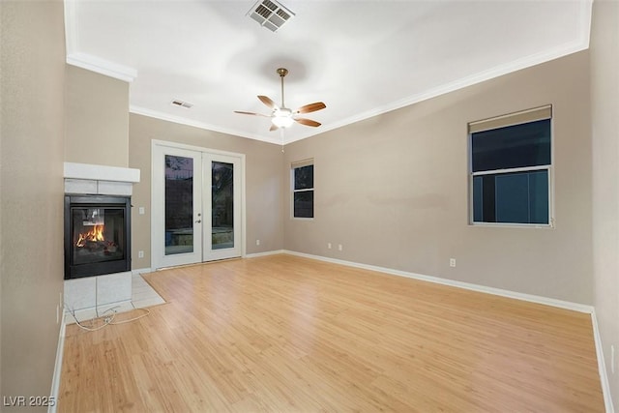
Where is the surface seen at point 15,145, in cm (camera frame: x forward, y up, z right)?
(87, 20, -98)

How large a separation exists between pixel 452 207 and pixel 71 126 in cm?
511

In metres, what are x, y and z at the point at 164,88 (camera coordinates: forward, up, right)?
(4.03, 1.82, -2.24)

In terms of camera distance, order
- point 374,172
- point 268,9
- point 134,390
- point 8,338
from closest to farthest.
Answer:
point 8,338 → point 134,390 → point 268,9 → point 374,172

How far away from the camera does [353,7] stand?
8.02 feet

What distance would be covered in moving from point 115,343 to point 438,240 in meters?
4.18

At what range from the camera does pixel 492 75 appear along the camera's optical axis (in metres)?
3.56

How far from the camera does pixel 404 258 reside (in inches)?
176

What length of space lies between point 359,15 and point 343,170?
3.21 meters

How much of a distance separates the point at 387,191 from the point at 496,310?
7.90 feet

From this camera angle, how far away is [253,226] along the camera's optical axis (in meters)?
6.46

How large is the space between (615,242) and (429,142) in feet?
10.5

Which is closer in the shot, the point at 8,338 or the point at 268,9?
the point at 8,338

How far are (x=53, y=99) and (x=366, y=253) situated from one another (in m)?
4.68

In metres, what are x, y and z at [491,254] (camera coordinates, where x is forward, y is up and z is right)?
(3.56, -0.66, 2.49)

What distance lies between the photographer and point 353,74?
3670mm

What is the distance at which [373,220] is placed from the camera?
4980 mm

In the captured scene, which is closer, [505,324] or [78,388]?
[78,388]

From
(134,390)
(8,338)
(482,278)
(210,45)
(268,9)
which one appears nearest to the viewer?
(8,338)

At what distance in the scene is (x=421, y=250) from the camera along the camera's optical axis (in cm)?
427

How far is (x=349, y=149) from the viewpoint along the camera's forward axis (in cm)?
544

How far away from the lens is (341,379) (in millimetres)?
1797
